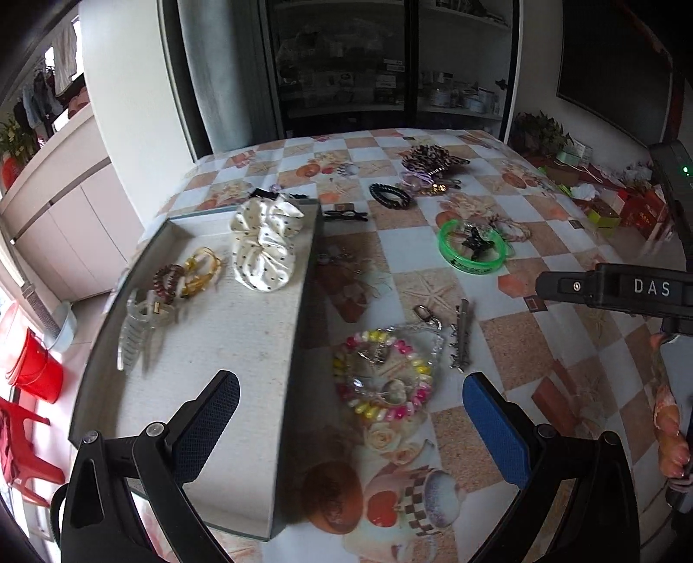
- point (444, 462) depth (from camera): 15 cm.
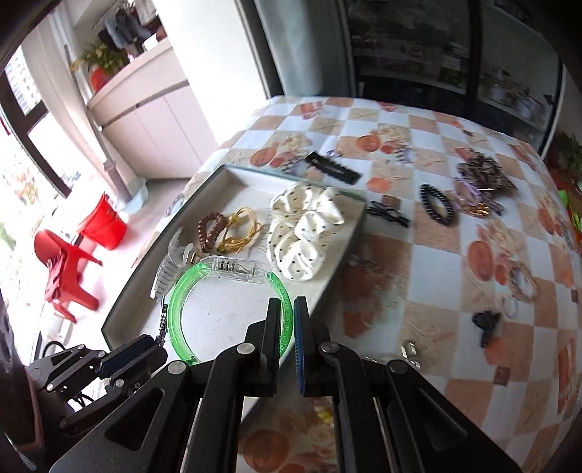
- point (226, 135) depth (from camera): 71 cm.
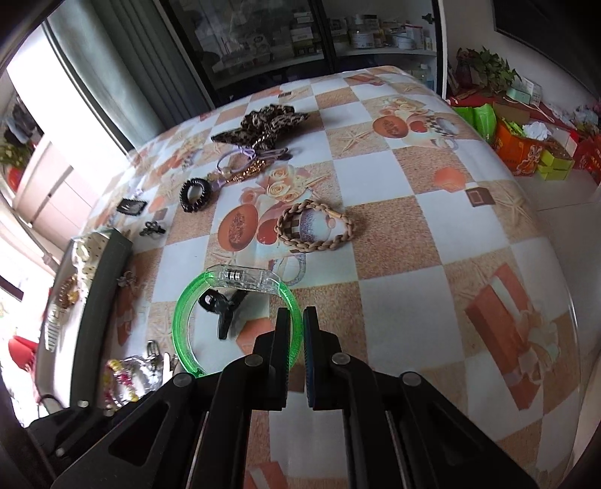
- point (154, 337) depth (from camera): 17 cm.
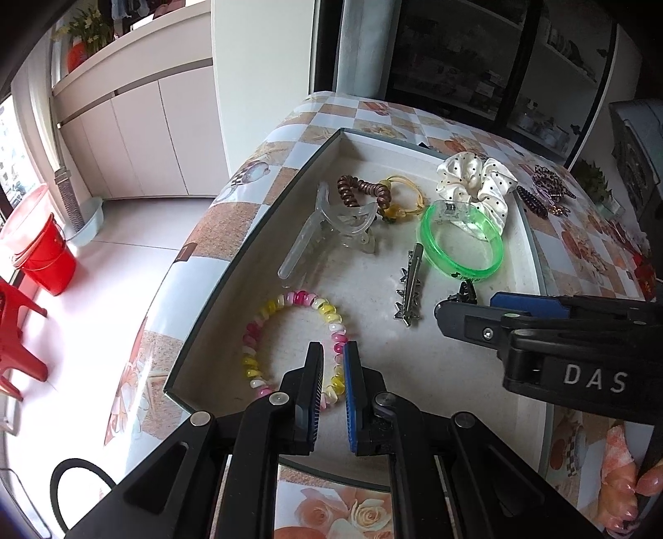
- point (215, 148) depth (from camera): 76 cm.
